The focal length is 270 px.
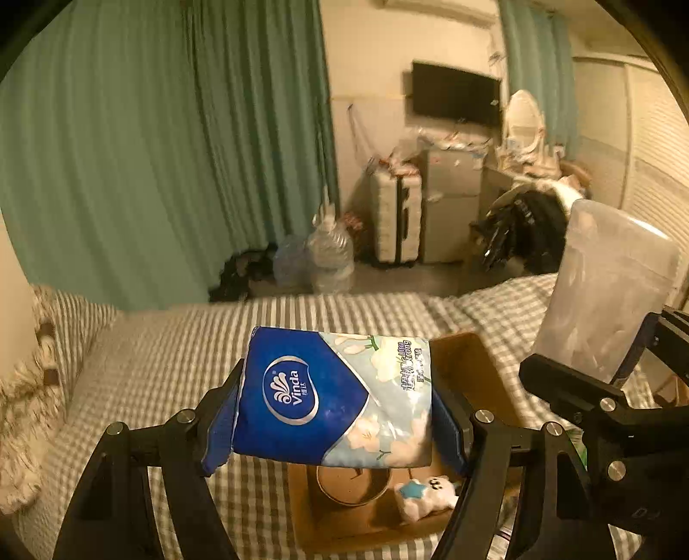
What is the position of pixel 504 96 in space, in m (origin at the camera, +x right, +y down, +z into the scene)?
(1.299, -1.525, 1.282)

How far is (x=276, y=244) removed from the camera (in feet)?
7.007

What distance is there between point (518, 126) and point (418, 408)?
2.337 m

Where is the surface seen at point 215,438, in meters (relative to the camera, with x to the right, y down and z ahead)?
(-0.037, 0.044, 0.067)

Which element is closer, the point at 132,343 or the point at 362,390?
the point at 362,390

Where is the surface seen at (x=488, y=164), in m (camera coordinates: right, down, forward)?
(1.154, -0.984, 1.571)

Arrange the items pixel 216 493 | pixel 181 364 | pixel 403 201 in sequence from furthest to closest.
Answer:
pixel 403 201 → pixel 181 364 → pixel 216 493

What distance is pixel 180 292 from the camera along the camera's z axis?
1.251m

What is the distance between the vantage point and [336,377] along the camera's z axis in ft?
0.295

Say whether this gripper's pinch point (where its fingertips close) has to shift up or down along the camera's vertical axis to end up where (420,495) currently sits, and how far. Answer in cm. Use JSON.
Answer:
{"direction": "down", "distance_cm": 16.7}

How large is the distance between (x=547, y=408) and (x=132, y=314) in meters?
0.907

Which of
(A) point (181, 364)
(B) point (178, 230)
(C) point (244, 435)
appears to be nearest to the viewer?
(C) point (244, 435)

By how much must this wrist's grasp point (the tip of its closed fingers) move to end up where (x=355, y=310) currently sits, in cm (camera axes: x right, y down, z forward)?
(3.6, -0.7, 34.4)

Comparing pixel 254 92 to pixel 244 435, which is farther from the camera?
pixel 254 92

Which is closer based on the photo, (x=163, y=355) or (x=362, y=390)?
(x=362, y=390)

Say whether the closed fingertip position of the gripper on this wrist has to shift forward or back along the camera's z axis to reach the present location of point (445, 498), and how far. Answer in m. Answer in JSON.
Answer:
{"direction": "forward", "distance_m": 0.065}

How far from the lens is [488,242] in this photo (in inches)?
40.69

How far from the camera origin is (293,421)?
0.082 metres

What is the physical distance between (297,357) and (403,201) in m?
1.565

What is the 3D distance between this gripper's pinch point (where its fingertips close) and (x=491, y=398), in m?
0.219

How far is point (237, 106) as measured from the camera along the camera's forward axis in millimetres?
1456

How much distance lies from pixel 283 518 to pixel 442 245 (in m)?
1.777

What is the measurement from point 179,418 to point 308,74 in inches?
82.00

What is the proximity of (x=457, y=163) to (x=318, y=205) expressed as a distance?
1.083 metres

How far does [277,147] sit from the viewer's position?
168.1cm

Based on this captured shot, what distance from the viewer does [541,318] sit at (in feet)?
1.282

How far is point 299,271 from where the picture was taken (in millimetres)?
1665
